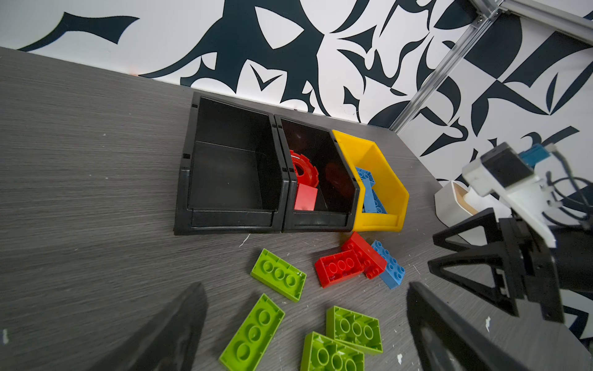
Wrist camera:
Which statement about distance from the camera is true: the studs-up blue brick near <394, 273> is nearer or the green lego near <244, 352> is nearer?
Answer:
the green lego is nearer
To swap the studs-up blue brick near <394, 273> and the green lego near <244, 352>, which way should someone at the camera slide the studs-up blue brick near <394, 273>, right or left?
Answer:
left
